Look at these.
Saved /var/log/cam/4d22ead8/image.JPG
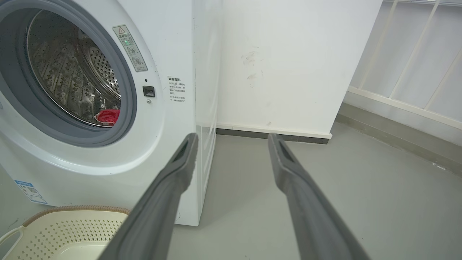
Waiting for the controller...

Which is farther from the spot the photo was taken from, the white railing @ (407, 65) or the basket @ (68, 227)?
the white railing
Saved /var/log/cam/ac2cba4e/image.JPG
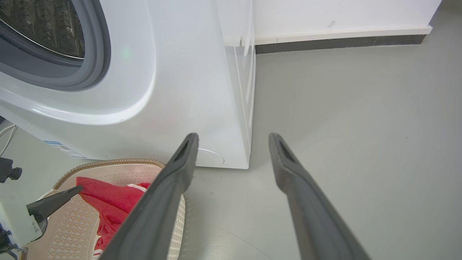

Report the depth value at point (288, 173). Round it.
3 inches
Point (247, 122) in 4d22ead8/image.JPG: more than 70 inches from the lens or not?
no
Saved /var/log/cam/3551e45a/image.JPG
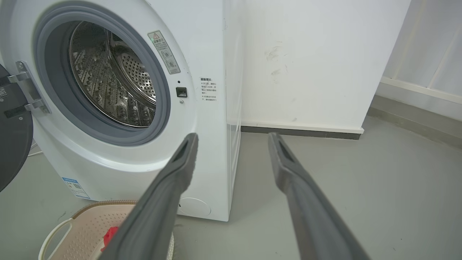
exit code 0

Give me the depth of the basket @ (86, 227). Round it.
20 inches
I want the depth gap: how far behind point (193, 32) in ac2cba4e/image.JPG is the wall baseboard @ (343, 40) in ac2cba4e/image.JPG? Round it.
21 inches
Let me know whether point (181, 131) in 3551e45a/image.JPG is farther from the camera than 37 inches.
no
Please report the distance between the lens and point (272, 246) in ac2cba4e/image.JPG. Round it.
15 inches
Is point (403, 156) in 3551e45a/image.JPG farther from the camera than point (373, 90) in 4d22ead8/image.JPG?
no
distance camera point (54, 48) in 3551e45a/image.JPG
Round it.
16 inches
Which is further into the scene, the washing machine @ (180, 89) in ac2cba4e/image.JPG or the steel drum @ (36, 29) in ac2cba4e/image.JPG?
the steel drum
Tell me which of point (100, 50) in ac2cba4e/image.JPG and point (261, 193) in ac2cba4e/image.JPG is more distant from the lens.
point (261, 193) in ac2cba4e/image.JPG
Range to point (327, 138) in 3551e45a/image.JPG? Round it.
41 inches
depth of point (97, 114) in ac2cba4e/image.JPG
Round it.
15 inches
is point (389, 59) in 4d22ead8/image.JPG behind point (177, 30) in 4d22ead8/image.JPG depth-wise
yes
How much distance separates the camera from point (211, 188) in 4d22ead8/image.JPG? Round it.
30 inches
